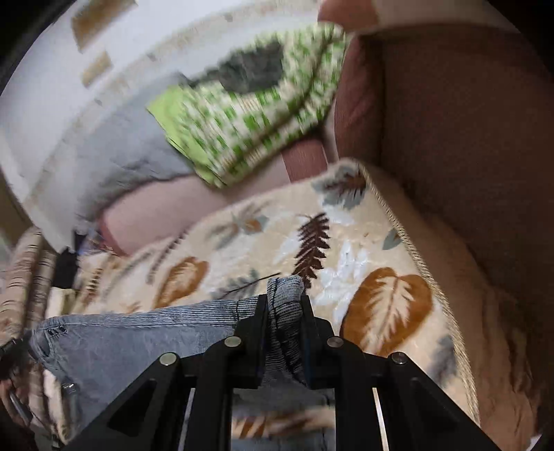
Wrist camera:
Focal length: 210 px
The camera sees the spot at pixel (x=355, y=238) at a depth of 0.329 meters.
Comparing how far the spot at pixel (x=334, y=371) and the spot at pixel (x=194, y=96) are from the camera, the nearer is the spot at pixel (x=334, y=371).
The z-distance from the camera to the spot at pixel (x=271, y=158) is 0.484 meters.
